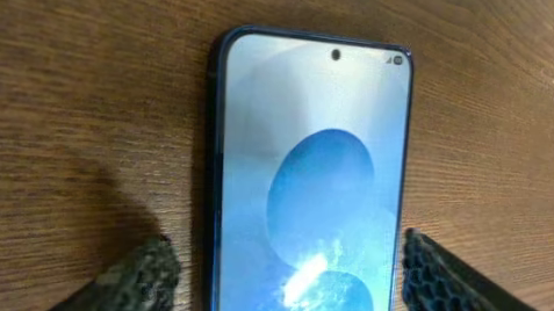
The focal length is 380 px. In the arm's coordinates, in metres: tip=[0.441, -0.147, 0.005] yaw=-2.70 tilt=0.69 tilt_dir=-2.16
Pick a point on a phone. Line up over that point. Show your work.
Phone: at (308, 179)
Going straight down, the gripper lands at: (261, 236)
Offset right in the image ≈ 0.017 m
Offset up in the image ≈ 0.013 m
Image right, in the arm's axes = (cos(yaw), sin(yaw)) = (cos(-2.70), sin(-2.70)) = (-0.904, -0.427)
Image up, in the arm's axes = (-sin(yaw), cos(yaw)) = (0.427, -0.904)
Move = offset right * image right + offset up * image up = 0.017 * (-0.904, -0.427) + 0.013 * (0.427, -0.904) = (-0.010, -0.019) m
Goal = tip + move = (0.441, -0.147) + (-0.010, -0.019) = (0.431, -0.166) m
Distance to move = sqrt((-0.010)^2 + (-0.019)^2) = 0.021 m
Lined up to begin with (within 0.02 m)? 0.021 >= 0.02, so no
